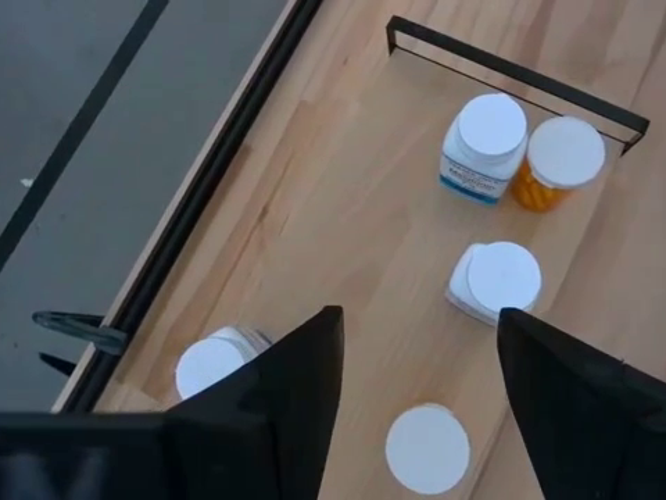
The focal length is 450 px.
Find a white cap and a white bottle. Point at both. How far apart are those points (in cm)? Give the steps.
White cap: at (568, 147), depth ≈ 26.9 cm
White bottle: at (484, 143), depth ≈ 25.5 cm
Offset across the image ≈ 5.3 cm
Depth offset = 26.9 - 25.5 = 1.4 cm
Total distance = √(offset across the image² + depth offset²) = √(5.3² + 1.4²) = 5.5 cm
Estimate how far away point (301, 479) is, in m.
0.07
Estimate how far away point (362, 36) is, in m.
0.54
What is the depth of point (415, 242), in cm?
33.2
